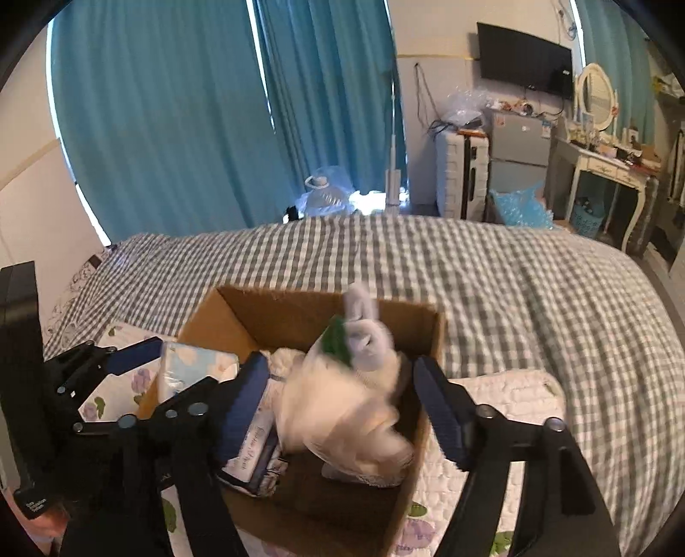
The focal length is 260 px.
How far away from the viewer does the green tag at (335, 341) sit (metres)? 0.181 metres
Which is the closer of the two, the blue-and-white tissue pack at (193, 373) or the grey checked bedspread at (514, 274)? The blue-and-white tissue pack
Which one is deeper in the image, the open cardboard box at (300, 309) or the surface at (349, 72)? The surface at (349, 72)
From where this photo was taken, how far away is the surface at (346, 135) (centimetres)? 172.9 centimetres
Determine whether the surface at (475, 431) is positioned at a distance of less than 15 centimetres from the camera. Yes
